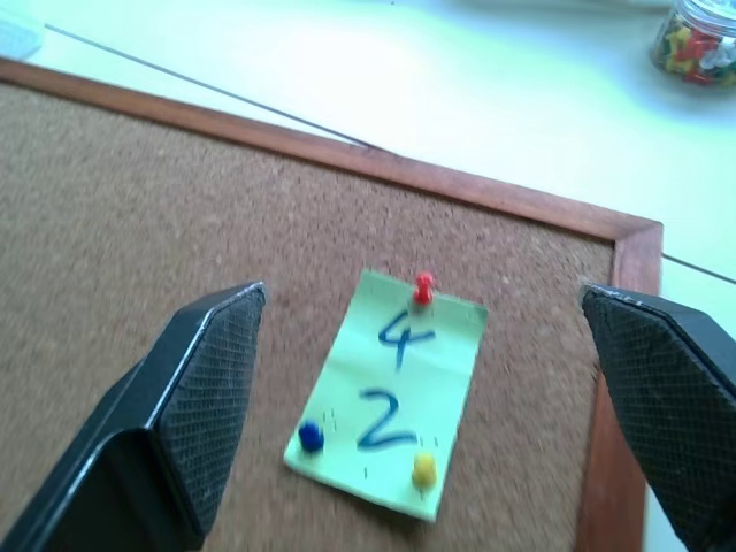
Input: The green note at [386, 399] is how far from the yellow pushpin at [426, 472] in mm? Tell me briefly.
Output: About 28 millimetres apart.
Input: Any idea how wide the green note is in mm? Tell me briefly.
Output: The green note: about 51 millimetres.
